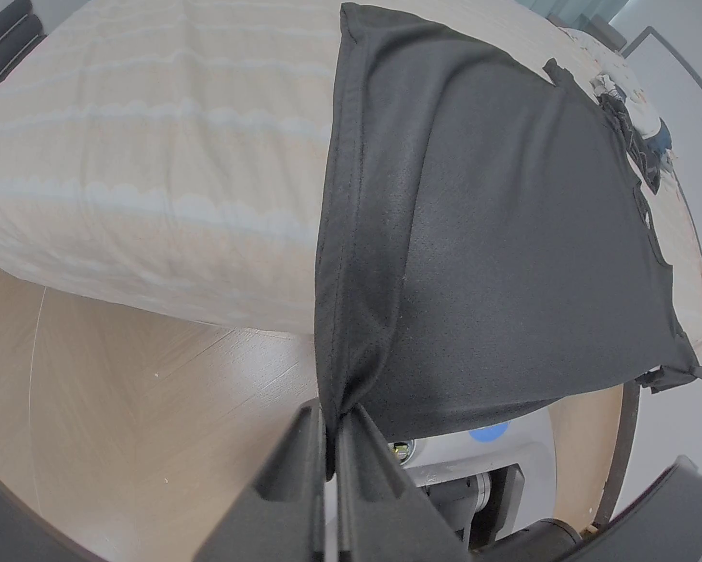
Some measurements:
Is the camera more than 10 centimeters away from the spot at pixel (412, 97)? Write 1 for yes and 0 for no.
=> 1
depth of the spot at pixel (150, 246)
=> 13.8 centimeters
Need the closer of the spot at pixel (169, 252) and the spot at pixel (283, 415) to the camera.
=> the spot at pixel (169, 252)
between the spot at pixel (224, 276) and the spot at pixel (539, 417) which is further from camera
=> the spot at pixel (539, 417)
